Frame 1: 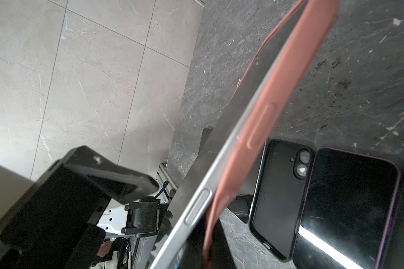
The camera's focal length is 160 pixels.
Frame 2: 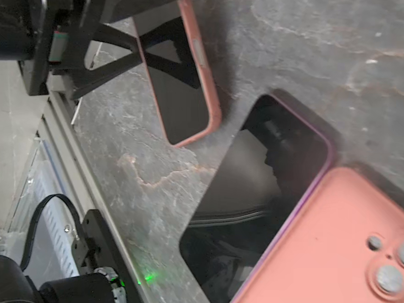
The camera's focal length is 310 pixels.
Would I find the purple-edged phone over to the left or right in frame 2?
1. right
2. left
1
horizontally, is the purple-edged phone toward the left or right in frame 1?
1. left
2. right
2
